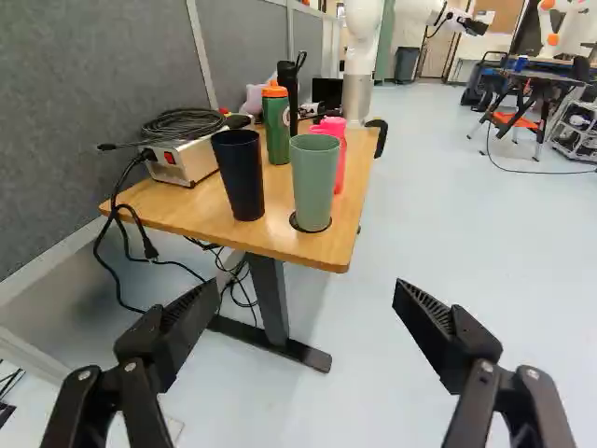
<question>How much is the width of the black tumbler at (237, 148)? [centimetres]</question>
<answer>Approx. 7.2 centimetres</answer>
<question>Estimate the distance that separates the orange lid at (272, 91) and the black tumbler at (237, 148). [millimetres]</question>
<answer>Approx. 308 millimetres</answer>
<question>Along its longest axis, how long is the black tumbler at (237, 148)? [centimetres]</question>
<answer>Approx. 17.9 centimetres</answer>
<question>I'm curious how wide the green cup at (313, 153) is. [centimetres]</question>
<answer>Approx. 7.2 centimetres</answer>
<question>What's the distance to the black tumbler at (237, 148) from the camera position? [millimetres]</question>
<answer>Approx. 372 millimetres</answer>
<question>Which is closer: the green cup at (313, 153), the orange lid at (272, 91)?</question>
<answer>The green cup</answer>
